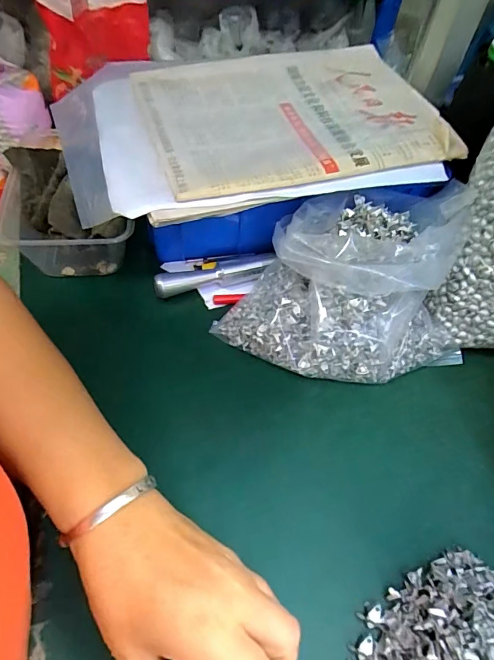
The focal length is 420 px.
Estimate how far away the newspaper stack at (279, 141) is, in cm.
39.9
